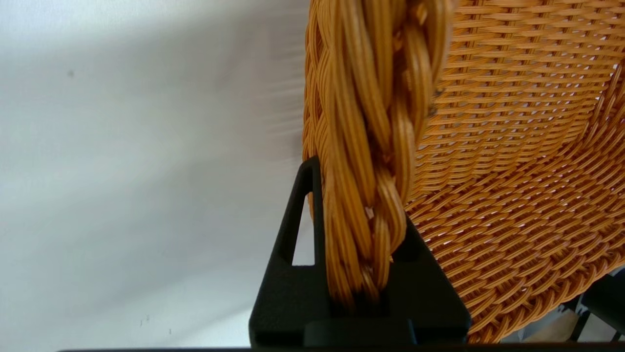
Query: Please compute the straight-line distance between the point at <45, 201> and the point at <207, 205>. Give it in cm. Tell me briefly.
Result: Around 7.2 cm.
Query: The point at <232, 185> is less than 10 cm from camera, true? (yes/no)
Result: No
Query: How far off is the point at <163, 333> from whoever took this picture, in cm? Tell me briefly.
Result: Roughly 19.8 cm from the viewpoint.
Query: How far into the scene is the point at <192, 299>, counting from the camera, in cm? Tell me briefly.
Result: Somewhere near 19.7 cm.
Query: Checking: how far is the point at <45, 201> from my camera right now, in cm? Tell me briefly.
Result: I'd estimate 14.2 cm.
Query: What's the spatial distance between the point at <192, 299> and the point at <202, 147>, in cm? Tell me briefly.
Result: ~10.0 cm
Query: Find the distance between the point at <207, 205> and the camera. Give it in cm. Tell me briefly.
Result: The point at <207, 205> sits about 17.7 cm away.
